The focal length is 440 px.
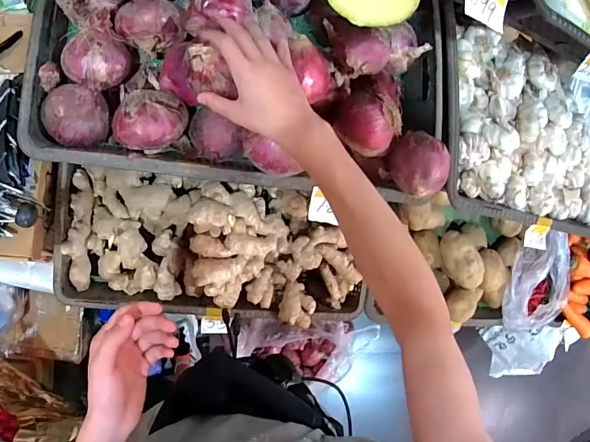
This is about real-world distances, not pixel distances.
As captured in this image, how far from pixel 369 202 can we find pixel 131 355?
283 millimetres

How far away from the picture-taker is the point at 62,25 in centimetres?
50.0

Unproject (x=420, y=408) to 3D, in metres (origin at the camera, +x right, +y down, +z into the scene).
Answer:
(0.114, 0.149, 0.330)

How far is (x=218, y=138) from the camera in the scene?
552 mm

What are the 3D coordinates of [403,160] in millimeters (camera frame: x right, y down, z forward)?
(150, -80, 571)

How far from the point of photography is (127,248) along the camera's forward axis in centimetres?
73.3

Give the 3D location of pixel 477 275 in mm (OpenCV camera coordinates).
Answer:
(400, 105, 872)

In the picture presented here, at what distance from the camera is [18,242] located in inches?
21.87

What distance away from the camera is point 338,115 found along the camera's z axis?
57.9 centimetres

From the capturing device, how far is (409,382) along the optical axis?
358 millimetres

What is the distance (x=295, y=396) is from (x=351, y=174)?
321 millimetres

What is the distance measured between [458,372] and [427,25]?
20.53 inches

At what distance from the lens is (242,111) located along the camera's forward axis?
0.446m

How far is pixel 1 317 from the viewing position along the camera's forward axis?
2.923 ft

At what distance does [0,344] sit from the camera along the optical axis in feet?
3.130
